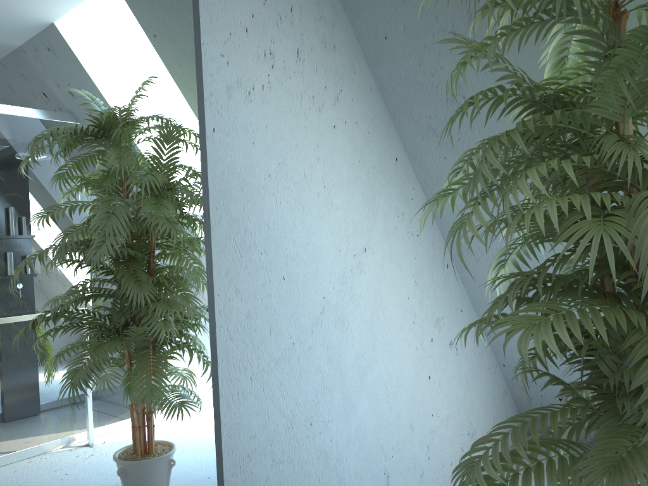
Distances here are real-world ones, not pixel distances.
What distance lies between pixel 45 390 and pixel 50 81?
73 centimetres

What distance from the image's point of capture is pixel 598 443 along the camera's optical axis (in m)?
1.02

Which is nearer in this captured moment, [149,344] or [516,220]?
[516,220]

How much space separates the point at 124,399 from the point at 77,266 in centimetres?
37

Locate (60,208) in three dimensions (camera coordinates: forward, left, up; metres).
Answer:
(1.34, 0.63, 0.08)

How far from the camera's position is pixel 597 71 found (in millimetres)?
1176

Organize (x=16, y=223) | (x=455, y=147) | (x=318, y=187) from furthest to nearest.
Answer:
(x=455, y=147) → (x=318, y=187) → (x=16, y=223)

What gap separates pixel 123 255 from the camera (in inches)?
57.3

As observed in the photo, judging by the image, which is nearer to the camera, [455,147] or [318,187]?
[318,187]

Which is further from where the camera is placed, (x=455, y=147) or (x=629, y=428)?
(x=455, y=147)

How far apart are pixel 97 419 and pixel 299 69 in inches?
50.5

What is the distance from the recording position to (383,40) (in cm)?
217

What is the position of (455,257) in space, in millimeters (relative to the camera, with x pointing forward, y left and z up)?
(2707, -633, -69)

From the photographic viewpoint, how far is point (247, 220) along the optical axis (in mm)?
1757

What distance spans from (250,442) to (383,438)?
0.71 meters

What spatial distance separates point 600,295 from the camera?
1.26 metres

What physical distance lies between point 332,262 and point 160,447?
0.86 meters

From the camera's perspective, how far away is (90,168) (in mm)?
1400

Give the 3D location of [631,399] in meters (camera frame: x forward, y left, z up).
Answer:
(1.04, -0.57, -0.29)

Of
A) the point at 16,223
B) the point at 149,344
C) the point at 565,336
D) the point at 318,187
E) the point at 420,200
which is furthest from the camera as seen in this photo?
the point at 420,200

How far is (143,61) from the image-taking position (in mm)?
1523

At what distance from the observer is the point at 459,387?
273 centimetres

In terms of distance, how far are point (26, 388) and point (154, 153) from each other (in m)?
0.67
